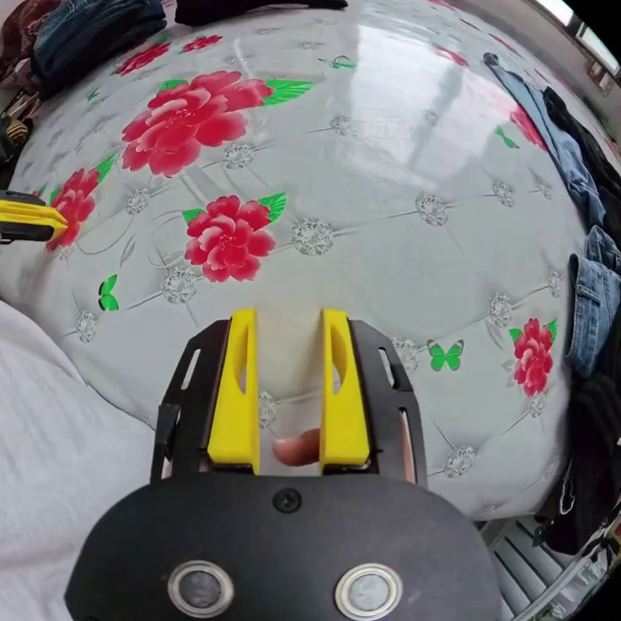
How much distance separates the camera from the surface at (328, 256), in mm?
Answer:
Somewhere near 164 mm.
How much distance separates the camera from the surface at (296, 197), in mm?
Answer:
Somewhere near 170 mm.
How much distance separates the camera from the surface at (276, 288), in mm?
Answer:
Somewhere near 160 mm.
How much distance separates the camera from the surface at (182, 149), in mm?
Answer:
Somewhere near 177 mm.
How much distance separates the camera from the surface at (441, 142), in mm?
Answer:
Somewhere near 187 mm.
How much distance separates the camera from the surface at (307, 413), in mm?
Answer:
Somewhere near 149 mm.
